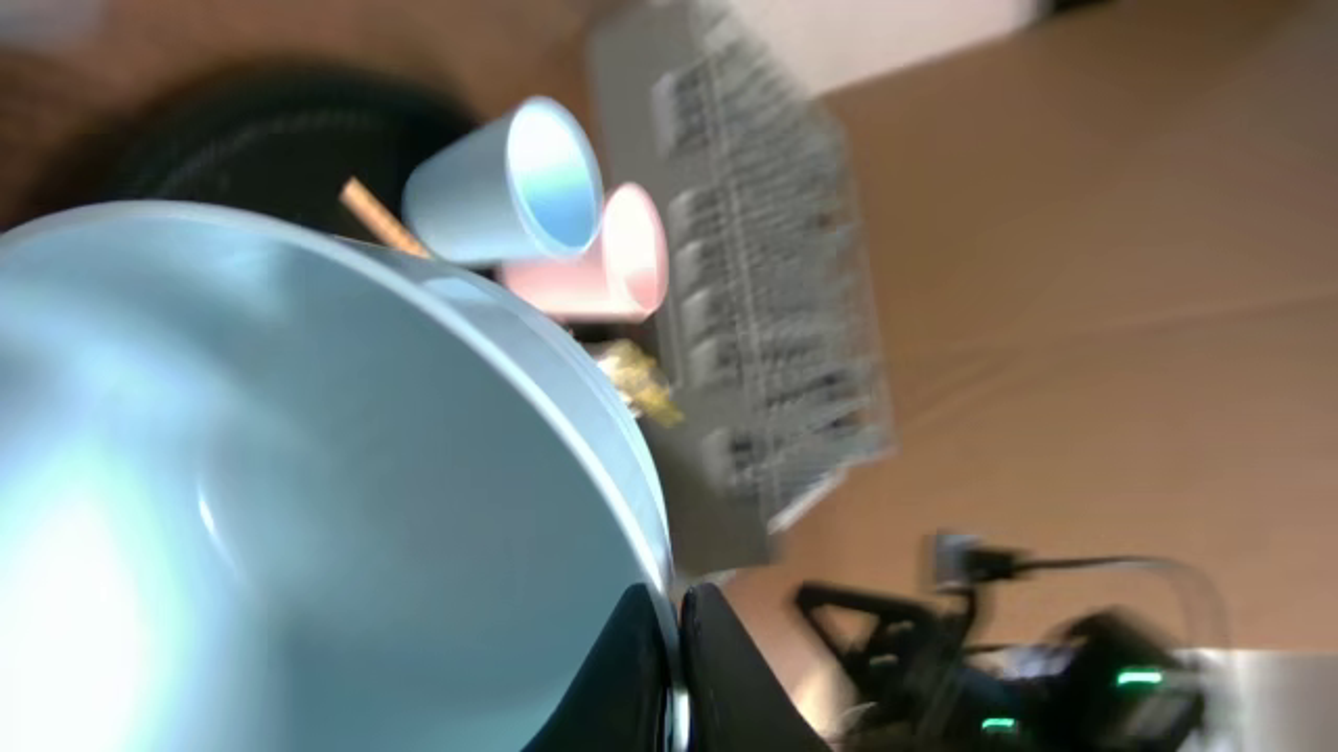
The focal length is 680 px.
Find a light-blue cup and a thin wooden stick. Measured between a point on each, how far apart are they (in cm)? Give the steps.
Light-blue cup: pixel (504, 197), depth ≈ 31.3 cm
Thin wooden stick: pixel (360, 201), depth ≈ 33.0 cm
Offset across the image ≈ 7.5 cm
Depth offset = 33.0 - 31.3 = 1.7 cm
Straight-line distance = √(offset across the image² + depth offset²) = √(7.5² + 1.7²) = 7.7 cm
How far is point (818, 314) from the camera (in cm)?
89.3
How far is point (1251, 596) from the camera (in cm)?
79.8
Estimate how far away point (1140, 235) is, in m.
0.854
